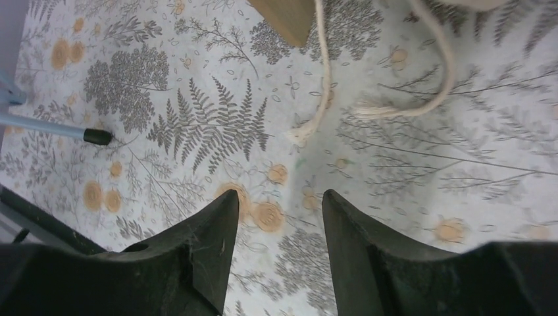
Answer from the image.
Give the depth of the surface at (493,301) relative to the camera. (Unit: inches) 1.3
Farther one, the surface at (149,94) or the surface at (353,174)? surface at (149,94)
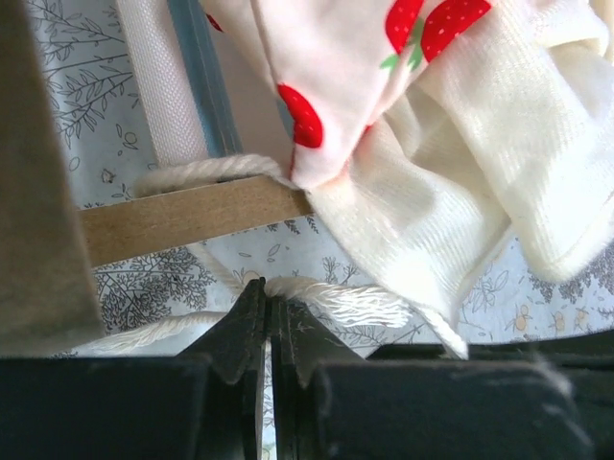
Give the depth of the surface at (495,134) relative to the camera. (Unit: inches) 4.1
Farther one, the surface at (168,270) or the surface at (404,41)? surface at (168,270)
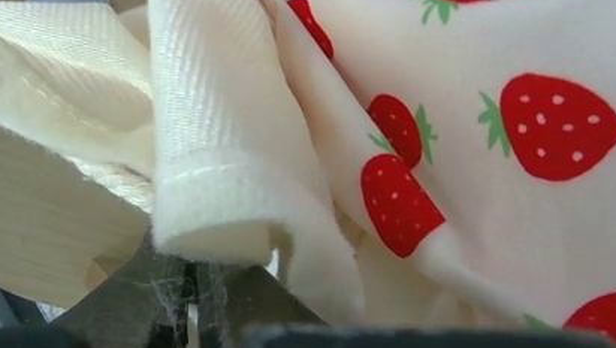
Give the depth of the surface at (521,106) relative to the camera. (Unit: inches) 4.5
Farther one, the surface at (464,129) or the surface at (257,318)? surface at (464,129)
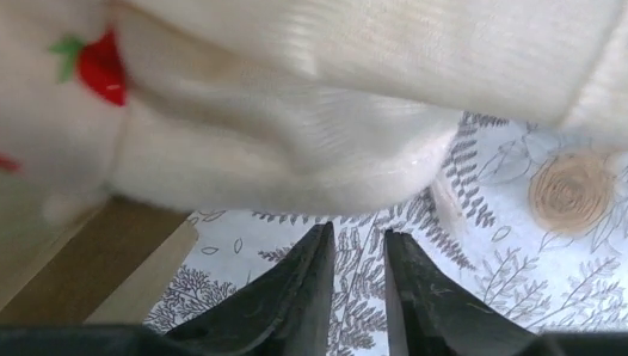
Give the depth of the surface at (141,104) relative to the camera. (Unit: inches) 3.3
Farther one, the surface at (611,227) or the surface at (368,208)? surface at (611,227)
